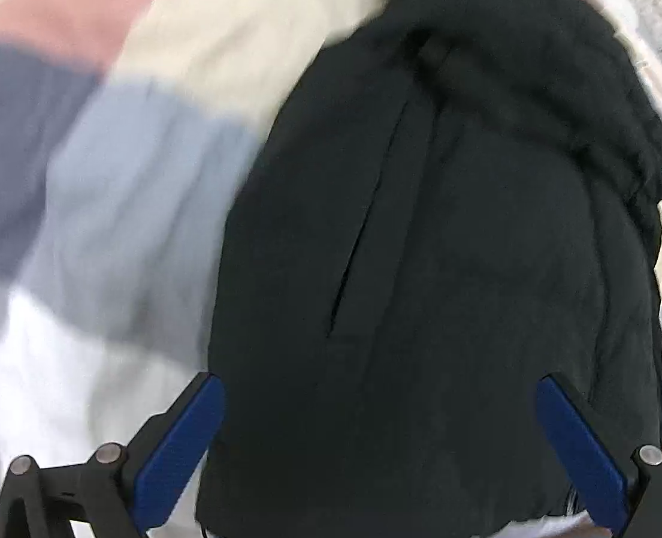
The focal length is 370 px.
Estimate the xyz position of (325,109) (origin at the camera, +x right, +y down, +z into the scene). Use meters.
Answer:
(-0.005, -0.095, 0.206)

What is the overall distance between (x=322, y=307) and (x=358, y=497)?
9.8cm

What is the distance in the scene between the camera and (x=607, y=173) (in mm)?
284

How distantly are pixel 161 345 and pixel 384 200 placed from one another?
0.494 feet

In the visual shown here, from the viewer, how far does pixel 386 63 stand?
23.5 cm

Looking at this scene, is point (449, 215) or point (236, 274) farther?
point (449, 215)

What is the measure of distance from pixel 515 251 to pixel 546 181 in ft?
0.25

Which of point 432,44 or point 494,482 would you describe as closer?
point 494,482

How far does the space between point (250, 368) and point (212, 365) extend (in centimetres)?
2.3

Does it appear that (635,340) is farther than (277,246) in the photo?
Yes

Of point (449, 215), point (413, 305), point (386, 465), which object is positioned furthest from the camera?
point (449, 215)

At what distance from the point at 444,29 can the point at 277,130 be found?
0.15m

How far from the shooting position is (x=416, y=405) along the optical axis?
18.0cm

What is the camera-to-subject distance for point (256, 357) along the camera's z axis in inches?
6.80

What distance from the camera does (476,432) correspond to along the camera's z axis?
0.610 feet

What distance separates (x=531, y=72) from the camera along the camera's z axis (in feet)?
0.77

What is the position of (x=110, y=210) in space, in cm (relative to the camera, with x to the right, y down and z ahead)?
(-12.8, -3.3, 18.2)

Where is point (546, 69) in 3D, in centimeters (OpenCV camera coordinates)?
(17.3, -16.8, 23.4)

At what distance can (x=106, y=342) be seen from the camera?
169mm

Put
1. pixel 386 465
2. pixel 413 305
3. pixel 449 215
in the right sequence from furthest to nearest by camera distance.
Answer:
pixel 449 215 > pixel 413 305 > pixel 386 465

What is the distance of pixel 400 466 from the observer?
0.548 ft

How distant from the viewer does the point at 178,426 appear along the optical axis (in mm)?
83

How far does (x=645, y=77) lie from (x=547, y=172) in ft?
2.38
